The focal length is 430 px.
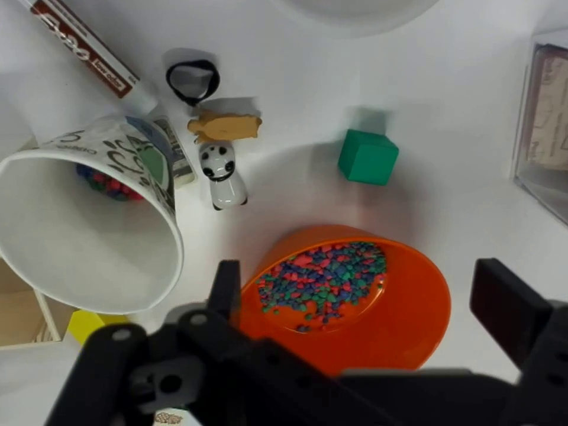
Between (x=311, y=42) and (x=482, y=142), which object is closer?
(x=311, y=42)

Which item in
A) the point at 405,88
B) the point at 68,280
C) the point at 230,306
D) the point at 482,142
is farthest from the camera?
the point at 482,142

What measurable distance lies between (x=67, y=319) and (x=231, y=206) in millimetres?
148

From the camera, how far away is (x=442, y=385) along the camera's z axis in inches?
3.64

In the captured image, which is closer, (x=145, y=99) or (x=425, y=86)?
(x=145, y=99)

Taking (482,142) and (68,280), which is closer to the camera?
(68,280)

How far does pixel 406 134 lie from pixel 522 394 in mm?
274

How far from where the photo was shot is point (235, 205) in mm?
343

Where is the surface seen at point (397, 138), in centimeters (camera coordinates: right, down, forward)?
(8.6, -5.7, 33.3)

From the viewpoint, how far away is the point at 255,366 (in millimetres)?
88

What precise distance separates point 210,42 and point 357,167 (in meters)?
0.128

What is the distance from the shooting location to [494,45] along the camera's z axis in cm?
30.4

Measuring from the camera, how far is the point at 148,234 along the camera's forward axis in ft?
0.907

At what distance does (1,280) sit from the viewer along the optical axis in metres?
0.342

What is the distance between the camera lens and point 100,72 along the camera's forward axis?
0.860 ft

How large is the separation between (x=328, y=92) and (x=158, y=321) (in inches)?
9.96

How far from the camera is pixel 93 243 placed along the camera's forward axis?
261 millimetres

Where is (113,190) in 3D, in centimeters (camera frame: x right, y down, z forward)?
(-11.9, -1.6, 30.2)

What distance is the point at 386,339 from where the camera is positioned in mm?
395

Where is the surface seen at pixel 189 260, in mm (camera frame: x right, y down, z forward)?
(-80, 40, 366)

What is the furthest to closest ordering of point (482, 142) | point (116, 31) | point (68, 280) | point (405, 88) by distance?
point (482, 142)
point (405, 88)
point (116, 31)
point (68, 280)

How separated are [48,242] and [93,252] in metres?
0.029

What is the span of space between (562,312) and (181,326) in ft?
0.333
